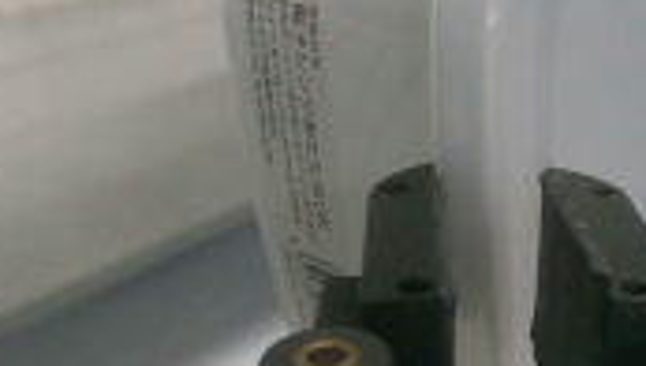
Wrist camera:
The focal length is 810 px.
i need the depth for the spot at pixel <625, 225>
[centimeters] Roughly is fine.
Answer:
9 centimeters.
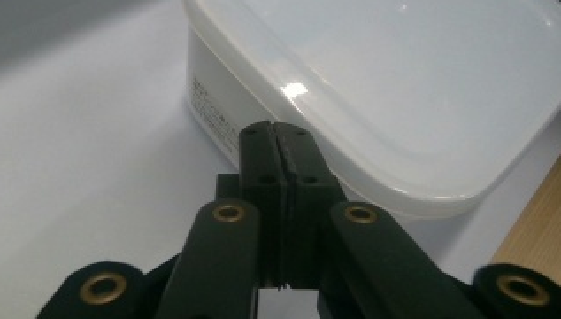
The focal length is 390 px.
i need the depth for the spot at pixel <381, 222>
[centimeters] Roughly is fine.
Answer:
8 centimeters.
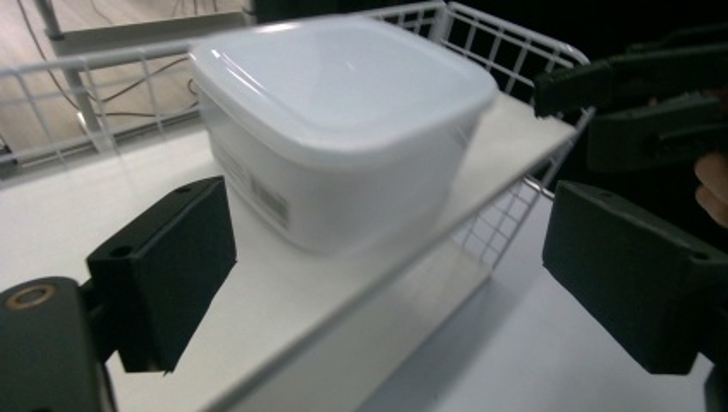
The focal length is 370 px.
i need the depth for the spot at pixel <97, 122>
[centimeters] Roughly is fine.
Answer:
149 centimeters.
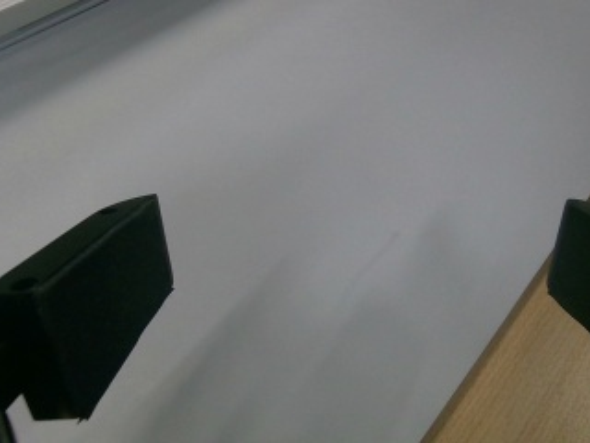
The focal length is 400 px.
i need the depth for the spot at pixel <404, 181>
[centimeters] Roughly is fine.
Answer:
15 centimeters.
